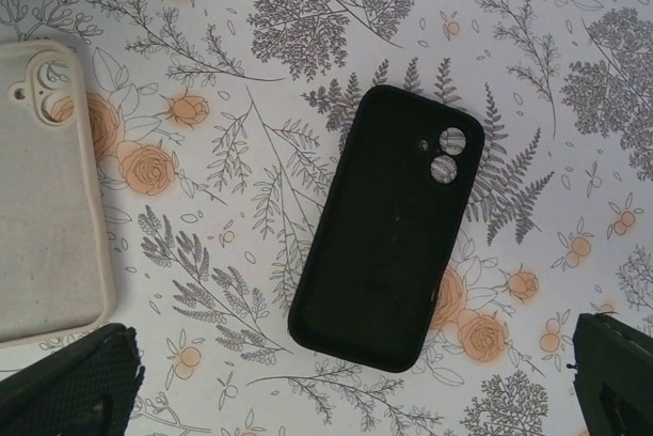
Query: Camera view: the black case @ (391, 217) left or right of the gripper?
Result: right
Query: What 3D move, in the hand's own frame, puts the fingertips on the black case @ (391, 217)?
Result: right by 0.7 inches / down by 2.3 inches / forward by 6.2 inches
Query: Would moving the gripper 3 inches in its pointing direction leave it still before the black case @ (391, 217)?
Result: yes
